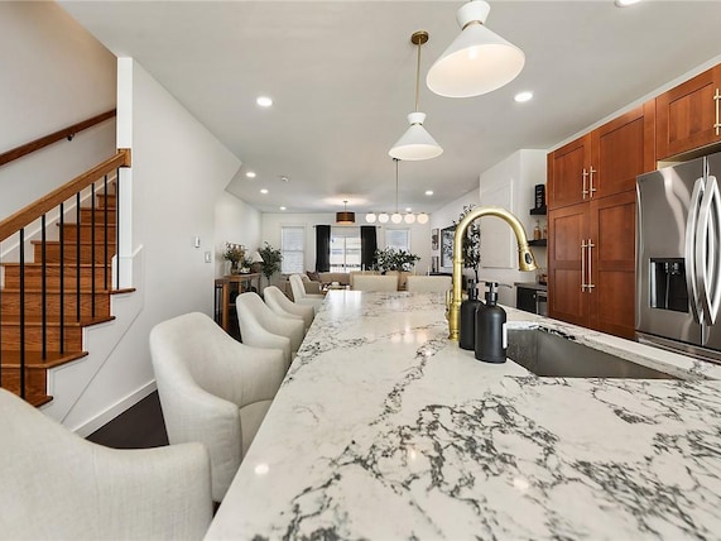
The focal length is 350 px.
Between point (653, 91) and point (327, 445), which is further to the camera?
point (653, 91)

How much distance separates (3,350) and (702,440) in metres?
3.09

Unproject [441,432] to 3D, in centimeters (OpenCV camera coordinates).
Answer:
(13, 27, 57)

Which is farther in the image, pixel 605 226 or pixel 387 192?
pixel 387 192

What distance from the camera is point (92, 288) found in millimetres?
2227

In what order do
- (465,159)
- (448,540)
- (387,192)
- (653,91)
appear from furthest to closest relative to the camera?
(387,192) > (465,159) > (653,91) > (448,540)

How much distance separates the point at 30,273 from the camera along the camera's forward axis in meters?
2.56

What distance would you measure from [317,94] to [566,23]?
6.25ft

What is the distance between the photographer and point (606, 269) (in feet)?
8.78

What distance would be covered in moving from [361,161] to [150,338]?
4.58m

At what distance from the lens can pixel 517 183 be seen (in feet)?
15.4

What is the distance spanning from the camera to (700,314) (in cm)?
185

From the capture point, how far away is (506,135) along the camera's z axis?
4130mm

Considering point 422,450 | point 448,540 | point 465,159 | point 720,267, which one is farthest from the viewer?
point 465,159

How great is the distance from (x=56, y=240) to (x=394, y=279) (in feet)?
11.0

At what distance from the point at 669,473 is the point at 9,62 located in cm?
406

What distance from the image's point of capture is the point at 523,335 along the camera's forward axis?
1541 millimetres

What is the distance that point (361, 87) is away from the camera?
2.99m

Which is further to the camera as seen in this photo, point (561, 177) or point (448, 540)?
point (561, 177)

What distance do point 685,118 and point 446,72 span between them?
5.57 feet

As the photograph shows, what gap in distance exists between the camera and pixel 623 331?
254 cm

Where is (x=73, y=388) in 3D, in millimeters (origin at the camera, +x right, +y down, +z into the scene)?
(-1709, 703, 2017)

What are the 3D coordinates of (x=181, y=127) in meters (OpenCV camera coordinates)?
(-1.76, -1.41, 3.35)
